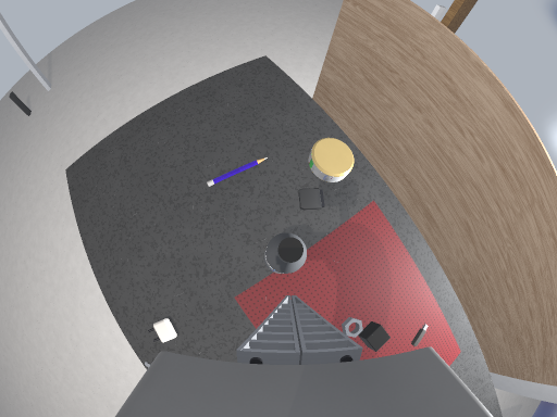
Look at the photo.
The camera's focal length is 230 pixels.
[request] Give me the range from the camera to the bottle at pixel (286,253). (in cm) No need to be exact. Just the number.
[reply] 26
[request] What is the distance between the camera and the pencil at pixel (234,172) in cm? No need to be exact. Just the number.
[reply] 41
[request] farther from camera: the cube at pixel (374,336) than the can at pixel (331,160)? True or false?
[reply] False.
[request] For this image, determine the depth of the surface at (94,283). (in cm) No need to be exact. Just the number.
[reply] 104
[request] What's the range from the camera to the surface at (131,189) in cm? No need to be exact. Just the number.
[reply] 39
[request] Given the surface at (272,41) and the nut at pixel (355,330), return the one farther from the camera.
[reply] surface at (272,41)
